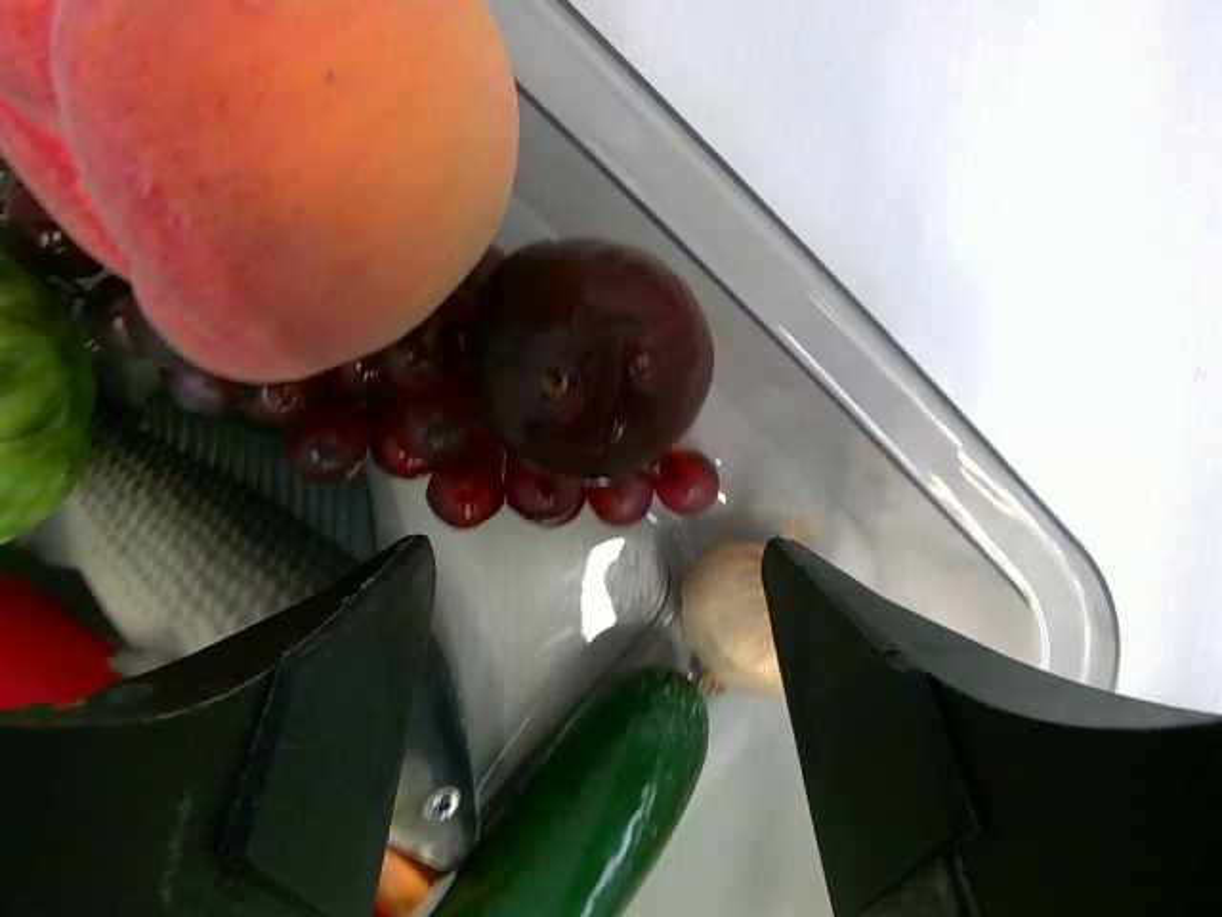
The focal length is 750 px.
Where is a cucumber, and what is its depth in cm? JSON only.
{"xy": [583, 831], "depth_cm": 20.9}
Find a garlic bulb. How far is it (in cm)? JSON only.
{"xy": [722, 606], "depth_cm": 20.8}
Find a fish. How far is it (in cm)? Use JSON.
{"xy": [193, 533], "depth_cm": 19.3}
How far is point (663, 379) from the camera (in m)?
0.149
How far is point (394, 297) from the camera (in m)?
0.113
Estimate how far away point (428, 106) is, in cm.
10.1
